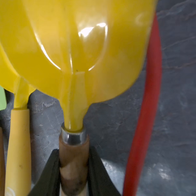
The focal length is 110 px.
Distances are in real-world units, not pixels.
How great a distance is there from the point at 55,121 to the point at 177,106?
0.321 feet

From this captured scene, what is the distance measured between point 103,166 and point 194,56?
0.09 m

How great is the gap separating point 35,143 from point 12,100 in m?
0.06

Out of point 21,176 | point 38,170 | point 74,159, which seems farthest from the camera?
point 38,170

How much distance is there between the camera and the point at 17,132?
0.10 meters

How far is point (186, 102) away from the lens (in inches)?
3.46

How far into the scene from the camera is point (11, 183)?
0.09 m

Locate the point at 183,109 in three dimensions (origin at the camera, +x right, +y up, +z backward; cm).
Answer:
(5.5, -0.7, -8.9)

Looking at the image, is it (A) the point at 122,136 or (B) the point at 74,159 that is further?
(A) the point at 122,136

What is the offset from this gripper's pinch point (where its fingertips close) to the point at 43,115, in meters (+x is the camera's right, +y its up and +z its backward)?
(-0.036, 0.031, -0.013)

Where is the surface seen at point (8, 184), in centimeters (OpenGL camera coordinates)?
(-8.5, -7.8, -9.1)

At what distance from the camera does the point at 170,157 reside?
0.10 meters

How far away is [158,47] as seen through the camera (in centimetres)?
8.3

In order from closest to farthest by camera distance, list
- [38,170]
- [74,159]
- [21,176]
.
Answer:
[74,159] < [21,176] < [38,170]

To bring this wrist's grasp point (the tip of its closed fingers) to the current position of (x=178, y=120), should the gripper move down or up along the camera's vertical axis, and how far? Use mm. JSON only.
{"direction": "up", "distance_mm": 34}

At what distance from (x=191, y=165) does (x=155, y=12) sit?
0.10 meters

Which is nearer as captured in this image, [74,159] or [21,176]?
[74,159]

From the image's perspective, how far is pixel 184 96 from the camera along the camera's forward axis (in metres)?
0.09

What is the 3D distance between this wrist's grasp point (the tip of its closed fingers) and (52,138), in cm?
3.1

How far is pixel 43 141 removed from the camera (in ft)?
0.37

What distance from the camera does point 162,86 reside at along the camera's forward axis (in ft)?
0.29

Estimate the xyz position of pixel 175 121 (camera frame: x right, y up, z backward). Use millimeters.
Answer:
(51, -15, -90)

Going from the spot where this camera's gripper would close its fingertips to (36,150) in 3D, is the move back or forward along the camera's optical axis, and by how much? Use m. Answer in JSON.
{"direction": "forward", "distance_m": 0.021}

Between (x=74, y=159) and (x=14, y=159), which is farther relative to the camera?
(x=14, y=159)

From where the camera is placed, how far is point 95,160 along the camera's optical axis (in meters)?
0.08
